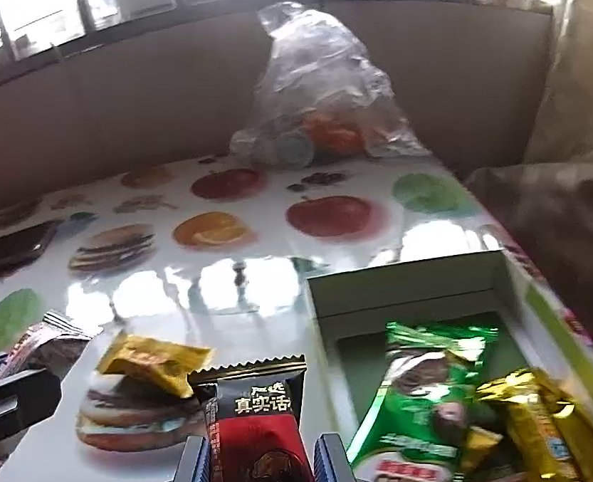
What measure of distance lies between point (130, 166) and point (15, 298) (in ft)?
1.027

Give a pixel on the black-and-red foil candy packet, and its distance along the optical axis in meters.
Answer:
[260,456], 0.105 meters

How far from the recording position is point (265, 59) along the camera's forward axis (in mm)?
593

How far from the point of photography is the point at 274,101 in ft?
1.642

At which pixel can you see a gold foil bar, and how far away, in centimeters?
[567, 478], 15.3 centimeters

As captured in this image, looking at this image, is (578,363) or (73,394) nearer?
(578,363)

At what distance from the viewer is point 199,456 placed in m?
0.098

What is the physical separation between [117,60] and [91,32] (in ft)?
0.217

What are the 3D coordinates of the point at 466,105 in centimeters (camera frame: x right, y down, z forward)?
(26.9, -22.5, 64.1)

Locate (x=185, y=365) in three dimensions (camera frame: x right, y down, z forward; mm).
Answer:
(-69, 76, 257)

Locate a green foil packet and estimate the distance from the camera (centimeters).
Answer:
[431,414], 17.8 centimeters

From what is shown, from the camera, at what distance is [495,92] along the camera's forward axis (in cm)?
63.1

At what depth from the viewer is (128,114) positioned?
604mm

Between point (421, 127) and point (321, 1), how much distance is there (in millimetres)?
242

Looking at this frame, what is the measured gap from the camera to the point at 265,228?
0.414m

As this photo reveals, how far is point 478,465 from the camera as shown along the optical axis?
0.616ft

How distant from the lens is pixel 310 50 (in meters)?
0.461

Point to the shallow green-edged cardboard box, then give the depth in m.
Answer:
(410, 278), 0.290 m

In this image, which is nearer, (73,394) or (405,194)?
(73,394)

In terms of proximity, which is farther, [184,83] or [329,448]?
[184,83]

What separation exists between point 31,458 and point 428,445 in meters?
0.236
